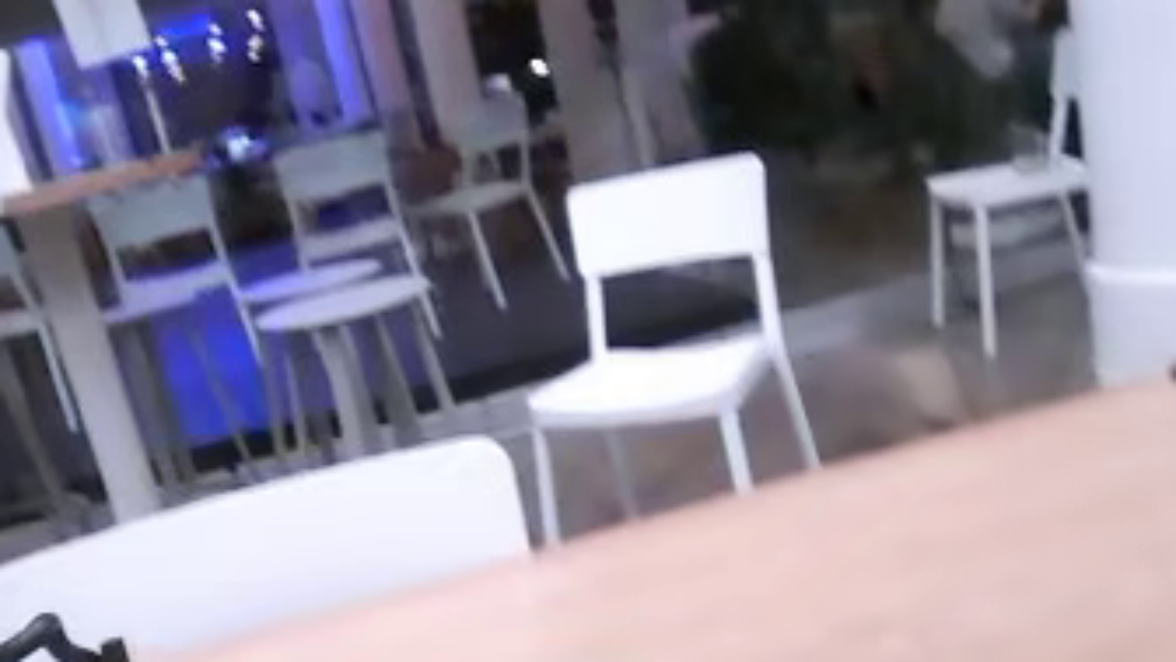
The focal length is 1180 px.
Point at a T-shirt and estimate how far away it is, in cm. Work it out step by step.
Position in the image: (985, 1)
Opposite edges: (936, 5), (1016, 28)
Size in the image = sqrt((1016 - 936)^2 + (28 - 5)^2) = 83 px
True size ≈ 27.4 cm
Depth = focal length * true size / size in the image = 1180 * 27.4 / 83 = 389.5 cm
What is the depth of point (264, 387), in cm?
354.7
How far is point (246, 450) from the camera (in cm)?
357.7
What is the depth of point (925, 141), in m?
3.81
